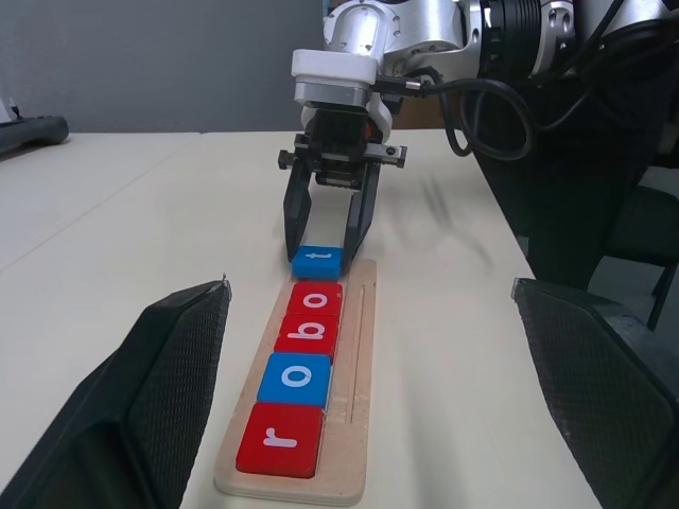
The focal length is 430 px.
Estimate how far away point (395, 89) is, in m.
0.259
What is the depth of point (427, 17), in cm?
29.7
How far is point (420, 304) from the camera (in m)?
0.267
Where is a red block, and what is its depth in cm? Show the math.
Position in the image: (281, 437)
Endpoints: (243, 436), (318, 443)
Size in pixels = √((318 − 243)² + (443 − 436)²) = 75 px
Physical size ≈ 3.0 cm
Distance = focal length × physical size / size in pixels = 430 × 3.0 / 75 = 17.2 cm
